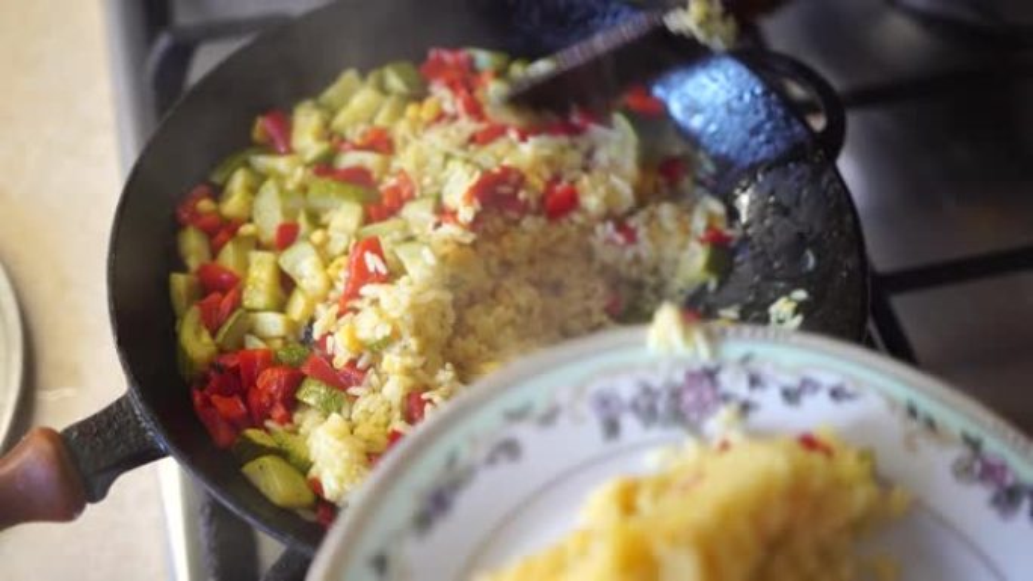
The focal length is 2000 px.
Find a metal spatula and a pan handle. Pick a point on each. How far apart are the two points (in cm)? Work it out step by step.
Metal spatula: pixel (606, 65), depth ≈ 83.8 cm
Pan handle: pixel (813, 89), depth ≈ 81.7 cm
Difference across the image ≈ 8.5 cm
Depth difference = 83.8 - 81.7 = 2.1 cm
Straight-line distance = √(difference across the image² + depth difference²) = √(8.5² + 2.1²) = 8.8 cm
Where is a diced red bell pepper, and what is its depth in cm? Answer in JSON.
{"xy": [363, 269], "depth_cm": 80.4}
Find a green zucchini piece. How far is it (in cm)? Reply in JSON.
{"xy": [195, 344], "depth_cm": 79.4}
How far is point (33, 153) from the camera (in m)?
0.905
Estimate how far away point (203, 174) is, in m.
0.860
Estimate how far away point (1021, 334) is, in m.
0.842
